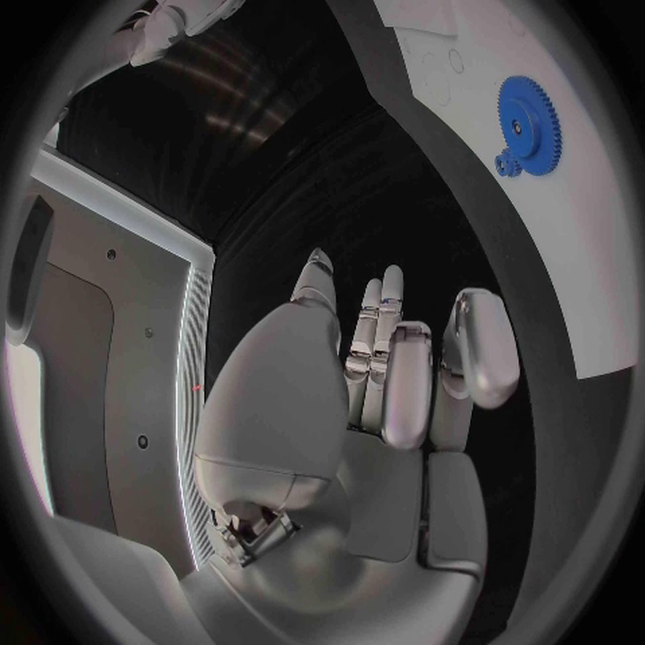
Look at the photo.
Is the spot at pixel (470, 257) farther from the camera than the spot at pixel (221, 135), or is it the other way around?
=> The spot at pixel (221, 135)
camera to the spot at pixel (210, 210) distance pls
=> About 117.6 centimeters
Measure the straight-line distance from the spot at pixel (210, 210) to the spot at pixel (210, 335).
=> About 78.5 centimeters
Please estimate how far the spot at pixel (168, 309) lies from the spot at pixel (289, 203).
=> About 109.7 centimeters
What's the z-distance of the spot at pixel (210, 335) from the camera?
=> About 119.4 centimeters
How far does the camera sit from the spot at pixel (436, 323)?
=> About 41.2 centimeters
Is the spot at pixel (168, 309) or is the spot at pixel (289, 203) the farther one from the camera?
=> The spot at pixel (168, 309)
